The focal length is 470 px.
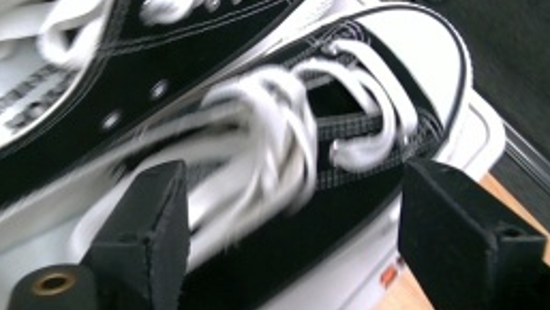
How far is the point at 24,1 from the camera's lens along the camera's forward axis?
0.17 meters

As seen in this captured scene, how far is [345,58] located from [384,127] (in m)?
0.04

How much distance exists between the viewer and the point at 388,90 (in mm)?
202

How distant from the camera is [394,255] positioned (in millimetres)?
217

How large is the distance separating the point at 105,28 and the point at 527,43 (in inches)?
63.19

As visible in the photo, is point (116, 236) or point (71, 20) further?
point (71, 20)

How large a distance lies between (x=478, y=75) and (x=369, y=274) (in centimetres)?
132.7

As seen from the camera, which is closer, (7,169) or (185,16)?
(7,169)

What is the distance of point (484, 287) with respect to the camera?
72 millimetres

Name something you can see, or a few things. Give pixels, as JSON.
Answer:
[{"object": "blurred laces", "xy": [275, 146]}]

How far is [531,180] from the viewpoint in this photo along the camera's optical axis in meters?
1.29

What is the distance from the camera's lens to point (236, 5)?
190mm

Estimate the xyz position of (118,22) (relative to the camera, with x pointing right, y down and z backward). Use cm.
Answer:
(-4.9, -4.2, -14.4)

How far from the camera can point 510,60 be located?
4.713 feet

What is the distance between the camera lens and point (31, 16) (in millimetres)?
171

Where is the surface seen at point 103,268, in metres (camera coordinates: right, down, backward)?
(-0.026, 0.017, -0.069)

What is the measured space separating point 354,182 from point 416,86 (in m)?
0.06

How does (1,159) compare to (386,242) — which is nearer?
(1,159)
